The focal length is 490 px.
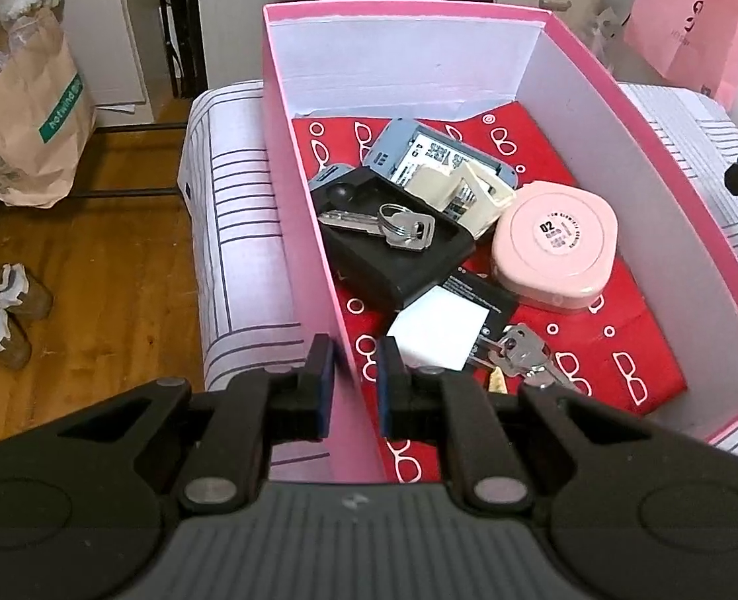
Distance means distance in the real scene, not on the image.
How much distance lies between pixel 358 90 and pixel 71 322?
0.880 metres

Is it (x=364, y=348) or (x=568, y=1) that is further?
(x=568, y=1)

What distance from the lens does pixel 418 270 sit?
0.239 meters

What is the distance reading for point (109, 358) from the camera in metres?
0.884

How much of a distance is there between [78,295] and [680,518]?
1.108 meters

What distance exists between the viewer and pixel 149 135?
45.20 inches

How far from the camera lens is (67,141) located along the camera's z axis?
0.827 m

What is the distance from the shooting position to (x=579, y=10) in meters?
1.064

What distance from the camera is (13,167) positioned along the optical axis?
0.726 m

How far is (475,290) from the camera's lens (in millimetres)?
277

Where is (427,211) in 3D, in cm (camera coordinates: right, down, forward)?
(3.1, -4.7, 26.1)

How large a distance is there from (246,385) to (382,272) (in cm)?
15.0

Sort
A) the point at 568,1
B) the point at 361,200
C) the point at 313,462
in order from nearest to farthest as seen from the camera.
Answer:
the point at 313,462
the point at 361,200
the point at 568,1

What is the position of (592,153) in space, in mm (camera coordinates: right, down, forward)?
(149, -92, 292)

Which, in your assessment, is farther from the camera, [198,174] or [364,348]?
[198,174]

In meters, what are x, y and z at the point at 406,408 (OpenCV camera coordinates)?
(0.008, 0.022, 0.098)

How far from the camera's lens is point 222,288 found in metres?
0.280

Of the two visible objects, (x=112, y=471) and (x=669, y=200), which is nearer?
(x=112, y=471)

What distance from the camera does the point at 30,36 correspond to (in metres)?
0.664

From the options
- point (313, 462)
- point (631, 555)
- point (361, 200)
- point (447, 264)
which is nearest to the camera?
point (631, 555)

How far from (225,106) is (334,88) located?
97 millimetres

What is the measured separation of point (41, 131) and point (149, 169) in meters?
0.358

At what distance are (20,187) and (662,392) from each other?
41.32 inches
